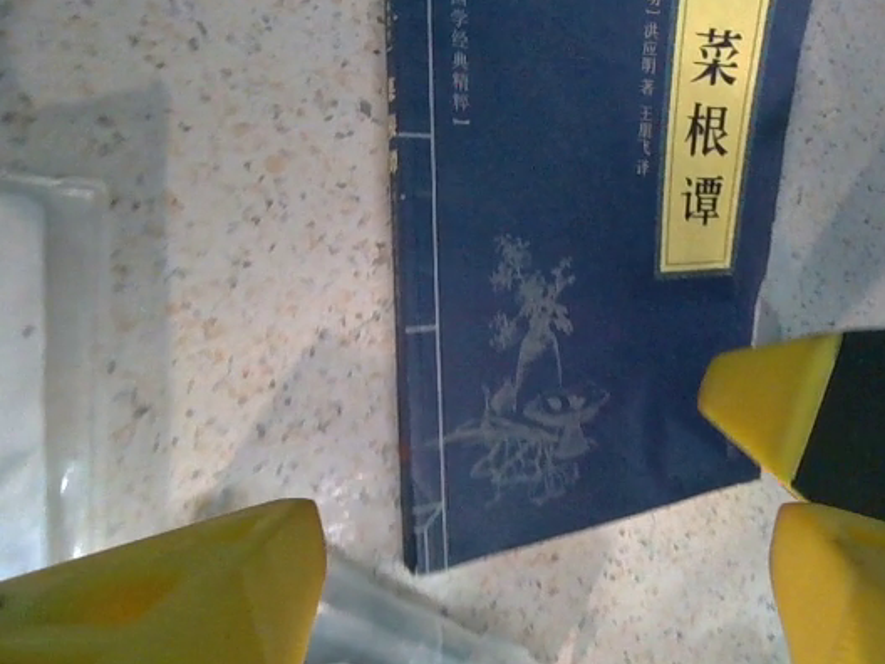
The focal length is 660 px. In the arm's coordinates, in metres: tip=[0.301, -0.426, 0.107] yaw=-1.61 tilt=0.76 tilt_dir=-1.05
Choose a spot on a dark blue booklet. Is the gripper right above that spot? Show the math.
Dark blue booklet: at (594, 51)
Where the gripper would land: (322, 406)
Error right in the image ≈ 0.076 m
Error up in the image ≈ 0.096 m
Image right, in the arm's axes = (cos(yaw), sin(yaw)) = (cos(-1.61), sin(-1.61)) = (-0.039, -0.999)
Image up, in the arm's axes = (-sin(yaw), cos(yaw)) = (0.999, -0.039)
Move = error right * image right + error up * image up = 0.076 * (-0.039, -0.999) + 0.096 * (0.999, -0.039) = (0.093, -0.080) m
New position = tip + move = (0.301, -0.426) + (0.093, -0.080) = (0.394, -0.506) m
Length of the move = sqrt(0.093^2 + (-0.080)^2) = 0.123 m
Lined up (within 0.02 m)? 0.123 >= 0.02, so no
